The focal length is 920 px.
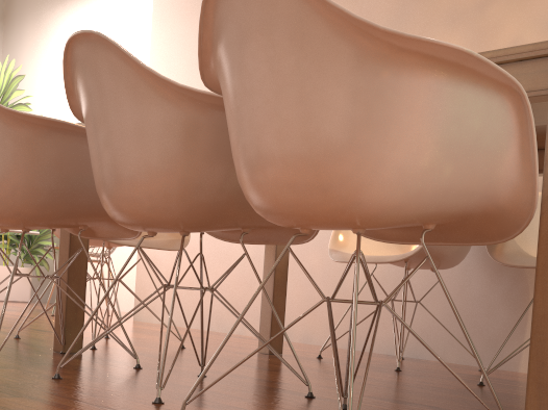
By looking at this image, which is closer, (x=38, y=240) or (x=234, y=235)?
(x=234, y=235)

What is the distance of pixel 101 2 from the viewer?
8327 millimetres

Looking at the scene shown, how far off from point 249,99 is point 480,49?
2.64 meters

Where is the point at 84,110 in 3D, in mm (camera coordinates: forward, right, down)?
(2401, -477, -234)

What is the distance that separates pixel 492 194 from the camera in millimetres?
1803

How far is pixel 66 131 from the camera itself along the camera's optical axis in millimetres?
2715

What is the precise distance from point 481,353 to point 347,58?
261 cm

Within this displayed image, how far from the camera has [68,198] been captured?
9.08ft

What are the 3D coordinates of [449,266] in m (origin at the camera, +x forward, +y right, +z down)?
(3.78, 0.73, 0.26)

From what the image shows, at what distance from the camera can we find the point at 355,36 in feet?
5.29

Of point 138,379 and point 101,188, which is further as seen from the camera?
point 138,379

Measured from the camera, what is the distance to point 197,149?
87.0 inches

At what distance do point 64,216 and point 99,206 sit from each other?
111mm

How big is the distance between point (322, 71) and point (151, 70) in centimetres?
63

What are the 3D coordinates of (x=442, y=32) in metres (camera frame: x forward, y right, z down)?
(4.35, 0.78, -0.79)

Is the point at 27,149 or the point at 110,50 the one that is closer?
the point at 110,50

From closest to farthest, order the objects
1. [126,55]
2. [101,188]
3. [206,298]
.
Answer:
[126,55] → [101,188] → [206,298]

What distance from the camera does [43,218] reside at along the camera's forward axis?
277 cm

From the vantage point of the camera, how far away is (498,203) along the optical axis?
5.97 feet

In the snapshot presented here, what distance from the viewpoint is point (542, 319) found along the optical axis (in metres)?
1.78

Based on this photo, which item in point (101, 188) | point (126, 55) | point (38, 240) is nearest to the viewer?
point (126, 55)

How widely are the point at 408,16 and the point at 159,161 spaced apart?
261cm

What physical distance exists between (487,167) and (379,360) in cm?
230
